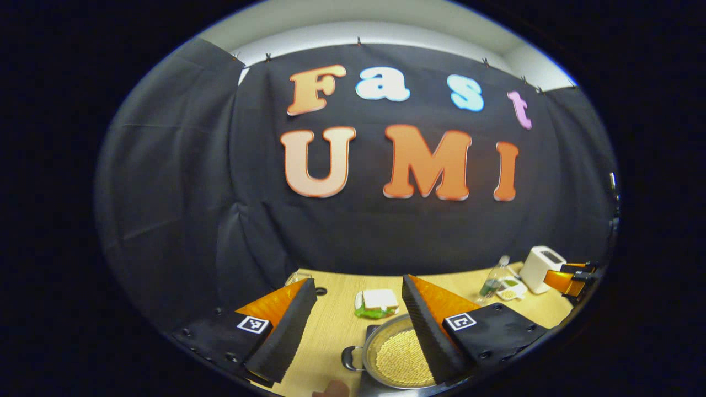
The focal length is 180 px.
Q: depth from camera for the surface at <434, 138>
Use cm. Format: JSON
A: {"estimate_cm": 59.4}
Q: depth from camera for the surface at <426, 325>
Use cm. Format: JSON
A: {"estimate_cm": 6.9}
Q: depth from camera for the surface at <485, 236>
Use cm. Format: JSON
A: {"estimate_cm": 63.2}
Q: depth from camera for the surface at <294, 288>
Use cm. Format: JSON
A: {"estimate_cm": 11.8}
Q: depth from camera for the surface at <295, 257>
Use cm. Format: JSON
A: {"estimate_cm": 80.9}
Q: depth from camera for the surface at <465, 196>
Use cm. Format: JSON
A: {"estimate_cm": 61.5}
